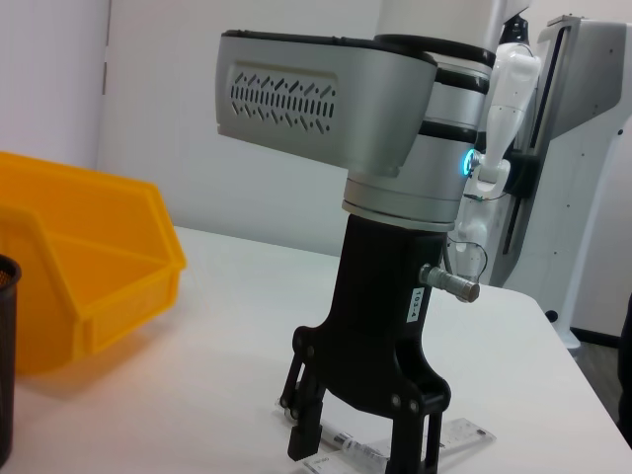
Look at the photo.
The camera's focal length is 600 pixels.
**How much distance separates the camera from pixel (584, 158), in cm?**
188.7

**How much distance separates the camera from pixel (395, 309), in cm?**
26.5

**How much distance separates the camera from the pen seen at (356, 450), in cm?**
36.7

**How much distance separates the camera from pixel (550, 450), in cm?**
42.5

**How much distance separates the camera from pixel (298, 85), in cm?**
23.6

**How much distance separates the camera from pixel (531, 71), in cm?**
175.6

